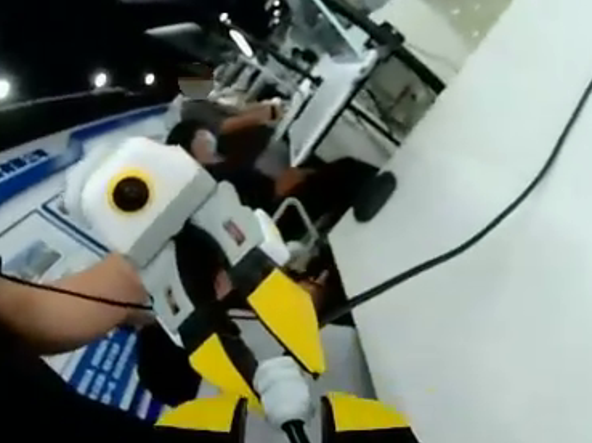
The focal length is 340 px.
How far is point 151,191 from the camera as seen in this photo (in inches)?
7.03

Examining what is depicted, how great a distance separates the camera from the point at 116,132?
98.45 inches

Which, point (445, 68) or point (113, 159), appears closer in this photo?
point (113, 159)

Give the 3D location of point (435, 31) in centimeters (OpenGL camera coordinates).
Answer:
(85.8, 114.0, -169.2)

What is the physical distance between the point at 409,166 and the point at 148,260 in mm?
460

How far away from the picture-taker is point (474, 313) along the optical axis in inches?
10.81

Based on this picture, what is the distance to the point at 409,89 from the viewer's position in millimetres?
2362

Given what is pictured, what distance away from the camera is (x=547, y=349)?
0.19 meters

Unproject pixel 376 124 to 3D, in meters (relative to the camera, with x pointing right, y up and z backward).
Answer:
(0.434, 0.519, -1.739)

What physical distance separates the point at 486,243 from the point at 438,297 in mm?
76

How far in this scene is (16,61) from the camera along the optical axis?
1.54 metres

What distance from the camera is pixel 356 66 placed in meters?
0.60

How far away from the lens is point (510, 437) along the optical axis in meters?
0.17

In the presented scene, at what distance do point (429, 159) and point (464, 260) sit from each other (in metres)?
0.23

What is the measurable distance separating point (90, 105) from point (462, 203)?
3053 mm

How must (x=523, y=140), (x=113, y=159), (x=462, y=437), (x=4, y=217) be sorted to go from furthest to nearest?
(x=4, y=217)
(x=523, y=140)
(x=462, y=437)
(x=113, y=159)

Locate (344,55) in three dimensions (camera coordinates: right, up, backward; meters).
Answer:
(0.108, 0.354, -0.661)

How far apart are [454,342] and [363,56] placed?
486 mm

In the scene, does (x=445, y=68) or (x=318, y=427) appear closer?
(x=318, y=427)

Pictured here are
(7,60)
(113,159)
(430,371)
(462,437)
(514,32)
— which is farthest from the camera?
(7,60)

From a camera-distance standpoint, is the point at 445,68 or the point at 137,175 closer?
the point at 137,175

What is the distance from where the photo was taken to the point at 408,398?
27.6cm

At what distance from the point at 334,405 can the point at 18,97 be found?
270.3 centimetres
